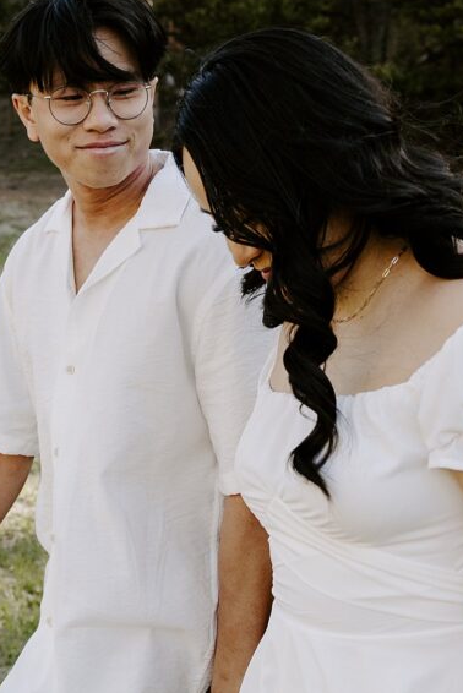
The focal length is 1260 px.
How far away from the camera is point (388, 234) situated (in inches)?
65.8

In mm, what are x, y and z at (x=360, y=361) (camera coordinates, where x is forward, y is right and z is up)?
(1636, 167, -20)

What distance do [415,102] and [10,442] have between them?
1.04m

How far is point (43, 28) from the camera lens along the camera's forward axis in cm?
228

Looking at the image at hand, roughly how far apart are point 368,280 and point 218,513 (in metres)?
0.66

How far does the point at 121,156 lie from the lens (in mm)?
2295

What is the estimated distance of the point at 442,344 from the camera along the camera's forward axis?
1.53 metres

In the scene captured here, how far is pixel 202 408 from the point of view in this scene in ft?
7.13

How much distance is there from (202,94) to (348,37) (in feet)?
99.2

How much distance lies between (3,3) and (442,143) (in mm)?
39996

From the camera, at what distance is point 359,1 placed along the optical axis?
30.5 metres

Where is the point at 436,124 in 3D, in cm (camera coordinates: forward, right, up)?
(199, 32, 35)

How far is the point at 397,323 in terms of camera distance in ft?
5.30

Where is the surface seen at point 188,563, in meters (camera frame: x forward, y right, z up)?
(2.17, -0.07, -0.37)

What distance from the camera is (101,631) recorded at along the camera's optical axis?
7.03 feet

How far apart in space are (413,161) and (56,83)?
0.85 m

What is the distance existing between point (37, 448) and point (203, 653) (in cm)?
63

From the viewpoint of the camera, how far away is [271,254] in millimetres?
1740
